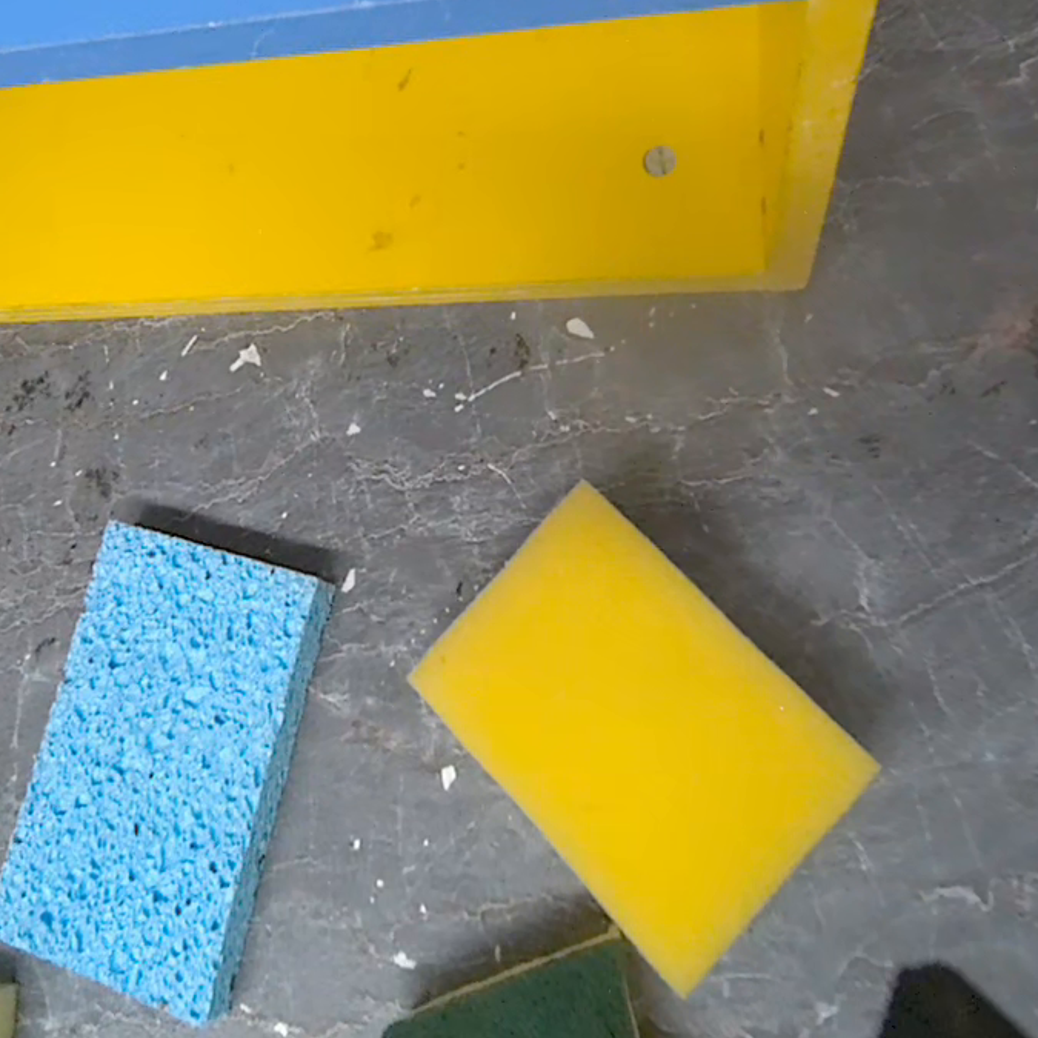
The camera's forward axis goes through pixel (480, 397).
- Using a camera-centered coordinate system with x forward, y left, z up, where is the scourer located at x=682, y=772, in centimeters?
= (25.5, -6.3, -8.2)
- Give the 3D coordinates of the light blue sponge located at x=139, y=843 relative to the camera origin, in centimeters, with the axis convention x forward, y left, z up.
= (30.2, 8.4, -11.6)
